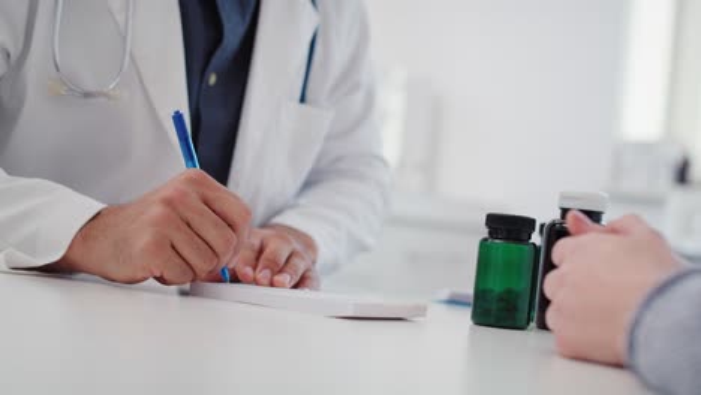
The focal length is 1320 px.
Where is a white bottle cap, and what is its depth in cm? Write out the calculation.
Position in the image: (584, 201)
Edge pixels: (560, 199), (607, 202)
Span in the image = sqrt((607 - 560)**2 + (202 - 199)**2) = 47 px
Physical span ~ 3.6 cm
Depth = focal length * physical span / span in the image = 1320 * 3.6 / 47 = 101.1 cm
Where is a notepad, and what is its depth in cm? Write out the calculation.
Position in the image: (307, 301)
Edge pixels: (190, 289), (424, 313)
Span in the image = sqrt((424 - 190)**2 + (313 - 289)**2) = 235 px
Physical span ~ 17.8 cm
Depth = focal length * physical span / span in the image = 1320 * 17.8 / 235 = 100.0 cm
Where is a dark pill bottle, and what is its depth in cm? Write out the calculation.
Position in the image: (559, 232)
Edge pixels: (536, 326), (584, 192)
Span in the image = sqrt((584 - 536)**2 + (326 - 192)**2) = 142 px
Physical span ~ 11.2 cm
Depth = focal length * physical span / span in the image = 1320 * 11.2 / 142 = 104.1 cm
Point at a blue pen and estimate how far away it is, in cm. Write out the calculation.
Position in the image: (190, 159)
Edge pixels: (175, 111), (228, 282)
Span in the image = sqrt((228 - 175)**2 + (282 - 111)**2) = 179 px
Physical span ~ 14.6 cm
Depth = focal length * physical span / span in the image = 1320 * 14.6 / 179 = 107.7 cm
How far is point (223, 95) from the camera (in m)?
1.350
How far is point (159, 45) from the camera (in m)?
1.239
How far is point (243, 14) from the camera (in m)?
1.352
